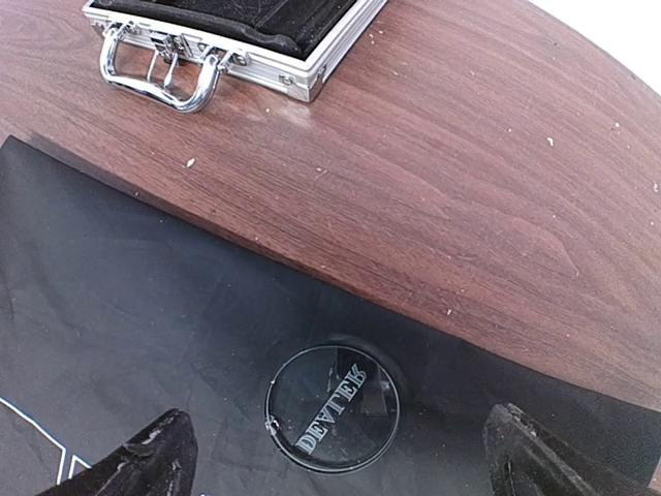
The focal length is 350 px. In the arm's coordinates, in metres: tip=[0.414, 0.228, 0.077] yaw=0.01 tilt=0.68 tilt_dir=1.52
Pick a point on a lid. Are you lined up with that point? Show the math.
Lid: at (332, 398)
Spot straight below the gripper: (334, 400)
Gap right in the image ≈ -0.001 m
Gap up in the image ≈ 0.001 m
Image right, in the arm's axes = (cos(yaw), sin(yaw)) = (cos(0.01), sin(0.01)) = (1.000, 0.010)
Image up, in the arm's axes = (-sin(yaw), cos(yaw)) = (-0.010, 1.000)
Move = gap right × image right + gap up × image up = -0.001 × (1.000, 0.010) + 0.001 × (-0.010, 1.000) = (-0.001, 0.001) m
New position = tip + move = (0.414, 0.228) + (-0.001, 0.001) = (0.413, 0.229) m
Distance to move = √((-0.001)² + 0.001²) = 0.001 m
Lined up (within 0.02 m)? 0.001 < 0.02, so yes
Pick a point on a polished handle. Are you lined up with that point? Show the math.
Polished handle: at (214, 66)
Spot straight below the gripper: (334, 400)
Gap right in the image ≈ -0.063 m
Gap up in the image ≈ 0.170 m
Image right, in the arm's axes = (cos(yaw), sin(yaw)) = (cos(0.01), sin(0.01)) = (1.000, 0.010)
Image up, in the arm's axes = (-sin(yaw), cos(yaw)) = (-0.010, 1.000)
Move = gap right × image right + gap up × image up = -0.063 × (1.000, 0.010) + 0.170 × (-0.010, 1.000) = (-0.065, 0.169) m
New position = tip + move = (0.414, 0.228) + (-0.065, 0.169) = (0.349, 0.397) m
Distance to move = √((-0.065)² + 0.169²) = 0.181 m
Lined up (within 0.02 m)? 0.181 ≥ 0.02, so no
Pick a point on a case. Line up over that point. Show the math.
Case: at (283, 45)
Spot straight below the gripper: (334, 400)
Gap right in the image ≈ -0.023 m
Gap up in the image ≈ 0.170 m
Image right, in the arm's axes = (cos(yaw), sin(yaw)) = (cos(0.01), sin(0.01)) = (1.000, 0.010)
Image up, in the arm's axes = (-sin(yaw), cos(yaw)) = (-0.010, 1.000)
Move = gap right × image right + gap up × image up = -0.023 × (1.000, 0.010) + 0.170 × (-0.010, 1.000) = (-0.025, 0.170) m
New position = tip + move = (0.414, 0.228) + (-0.025, 0.170) = (0.389, 0.398) m
Distance to move = √((-0.025)² + 0.170²) = 0.172 m
Lined up before moving (within 0.02 m)? 0.172 ≥ 0.02, so no
